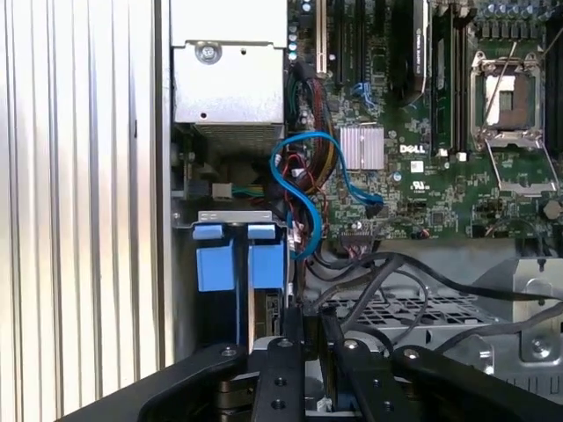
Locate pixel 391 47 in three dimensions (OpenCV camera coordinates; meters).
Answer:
(0.111, -0.168, 0.345)

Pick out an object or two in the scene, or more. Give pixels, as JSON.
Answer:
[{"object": "blue wire", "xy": [295, 189]}]

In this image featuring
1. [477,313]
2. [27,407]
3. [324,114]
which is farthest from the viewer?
[27,407]

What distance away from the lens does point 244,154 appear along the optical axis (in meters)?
0.308

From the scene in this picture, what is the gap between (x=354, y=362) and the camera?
0.316ft

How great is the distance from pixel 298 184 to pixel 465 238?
7.81 inches

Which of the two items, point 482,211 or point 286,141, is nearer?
point 286,141

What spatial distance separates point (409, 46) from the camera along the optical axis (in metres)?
0.290

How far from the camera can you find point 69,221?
35.0cm

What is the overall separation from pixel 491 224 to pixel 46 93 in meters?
0.475

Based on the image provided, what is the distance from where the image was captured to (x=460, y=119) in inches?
13.49

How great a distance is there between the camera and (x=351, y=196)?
13.82 inches

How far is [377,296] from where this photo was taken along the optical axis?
36.0 cm

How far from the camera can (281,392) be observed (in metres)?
0.082

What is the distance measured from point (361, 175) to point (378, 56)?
0.121 meters

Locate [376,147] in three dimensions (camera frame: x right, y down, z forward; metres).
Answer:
(0.094, -0.068, 0.345)

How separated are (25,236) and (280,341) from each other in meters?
0.347

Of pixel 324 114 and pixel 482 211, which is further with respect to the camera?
pixel 482 211
